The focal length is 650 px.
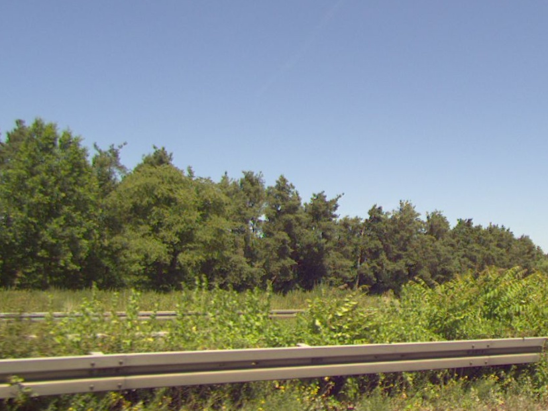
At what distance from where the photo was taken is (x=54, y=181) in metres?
60.5

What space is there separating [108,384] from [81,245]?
57.4 metres

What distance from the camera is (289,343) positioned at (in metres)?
6.63

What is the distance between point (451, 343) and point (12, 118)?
6973cm

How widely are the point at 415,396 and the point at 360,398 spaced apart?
2.63 feet

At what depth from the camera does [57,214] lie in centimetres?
5920

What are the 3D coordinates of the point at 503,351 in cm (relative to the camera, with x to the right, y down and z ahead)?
(270, 165, 729)

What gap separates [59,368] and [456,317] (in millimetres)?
4436

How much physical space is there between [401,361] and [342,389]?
0.91m

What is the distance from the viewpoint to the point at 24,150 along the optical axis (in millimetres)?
61067

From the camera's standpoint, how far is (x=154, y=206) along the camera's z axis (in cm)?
6351

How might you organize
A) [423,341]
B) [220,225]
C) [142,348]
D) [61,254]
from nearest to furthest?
1. [142,348]
2. [423,341]
3. [61,254]
4. [220,225]

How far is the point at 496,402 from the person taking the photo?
6865 mm

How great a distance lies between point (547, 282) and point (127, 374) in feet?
19.1

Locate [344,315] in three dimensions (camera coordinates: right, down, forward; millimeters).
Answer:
(750, 1111, 6818)

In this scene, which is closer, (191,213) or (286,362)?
(286,362)

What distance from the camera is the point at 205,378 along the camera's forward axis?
6.03 m

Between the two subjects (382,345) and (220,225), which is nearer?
(382,345)

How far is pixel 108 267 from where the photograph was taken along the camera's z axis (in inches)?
2643

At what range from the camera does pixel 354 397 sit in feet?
20.7

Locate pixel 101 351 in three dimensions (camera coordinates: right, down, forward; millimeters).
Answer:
(-1423, 1196, 5745)

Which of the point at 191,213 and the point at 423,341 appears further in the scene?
the point at 191,213

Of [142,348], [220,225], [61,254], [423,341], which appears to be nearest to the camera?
[142,348]
